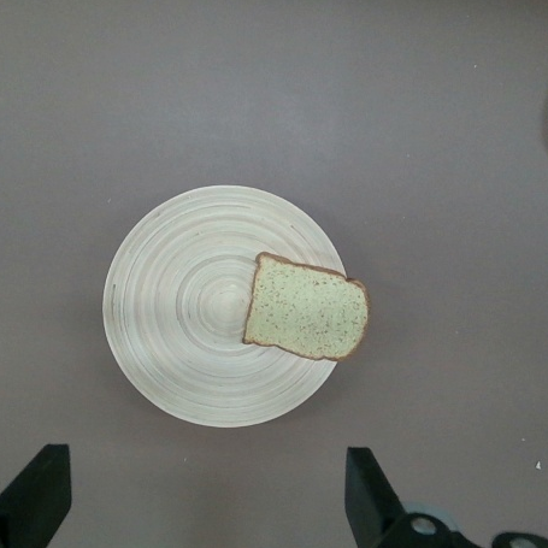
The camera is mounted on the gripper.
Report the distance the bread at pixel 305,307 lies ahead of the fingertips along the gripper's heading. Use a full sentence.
The fingertips would come level with the bread at pixel 305,307 after a forward move of 39.0 cm.
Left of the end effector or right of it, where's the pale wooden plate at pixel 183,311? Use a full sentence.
The lateral correction needed for the pale wooden plate at pixel 183,311 is to the left.
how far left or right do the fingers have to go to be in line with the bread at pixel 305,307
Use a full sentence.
Measured left/right from the fingertips, the bread at pixel 305,307 sits 8.7 cm to the right.
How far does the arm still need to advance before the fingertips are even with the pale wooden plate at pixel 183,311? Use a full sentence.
Looking down the gripper's axis, the fingertips are behind the pale wooden plate at pixel 183,311 by 42.7 cm.
